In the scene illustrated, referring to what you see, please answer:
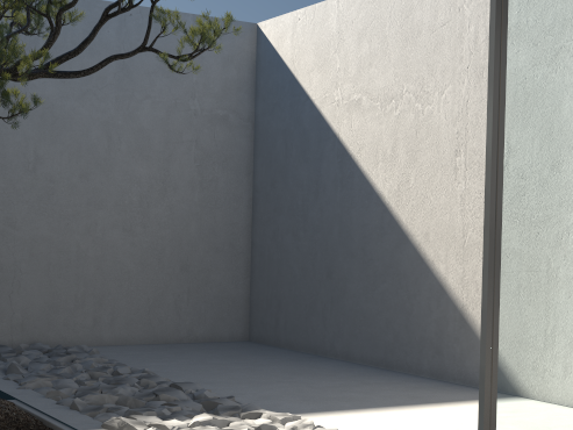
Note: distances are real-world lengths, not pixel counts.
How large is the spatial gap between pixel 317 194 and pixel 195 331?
5.39ft

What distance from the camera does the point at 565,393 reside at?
271cm

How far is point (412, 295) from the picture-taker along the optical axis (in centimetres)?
697

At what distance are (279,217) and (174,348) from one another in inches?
54.0

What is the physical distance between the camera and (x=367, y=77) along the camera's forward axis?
7.51 metres

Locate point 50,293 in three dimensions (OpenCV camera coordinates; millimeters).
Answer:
(-1837, 612, 8003)

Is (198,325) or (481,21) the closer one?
(481,21)

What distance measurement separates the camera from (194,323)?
864 cm

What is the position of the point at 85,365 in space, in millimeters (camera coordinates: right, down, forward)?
(-1323, 991, 6745)

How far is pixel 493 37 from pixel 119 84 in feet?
19.9

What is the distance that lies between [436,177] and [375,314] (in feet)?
3.76

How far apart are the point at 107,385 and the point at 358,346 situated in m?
2.24

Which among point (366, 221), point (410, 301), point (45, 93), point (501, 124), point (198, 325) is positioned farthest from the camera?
point (198, 325)

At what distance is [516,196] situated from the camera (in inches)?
103

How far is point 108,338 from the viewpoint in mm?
8248

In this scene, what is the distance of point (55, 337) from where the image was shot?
8016 mm

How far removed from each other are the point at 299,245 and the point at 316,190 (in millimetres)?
502

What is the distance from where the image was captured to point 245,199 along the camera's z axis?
8.90 m

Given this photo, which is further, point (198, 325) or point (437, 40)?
point (198, 325)

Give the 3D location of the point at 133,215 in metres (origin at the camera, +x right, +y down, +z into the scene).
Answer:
(-1.25, 0.01, 8.36)

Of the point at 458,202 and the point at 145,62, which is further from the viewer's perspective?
the point at 145,62

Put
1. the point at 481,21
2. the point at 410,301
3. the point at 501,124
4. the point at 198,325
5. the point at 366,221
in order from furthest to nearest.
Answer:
the point at 198,325 > the point at 366,221 > the point at 410,301 > the point at 481,21 > the point at 501,124

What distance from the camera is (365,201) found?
7.48 meters
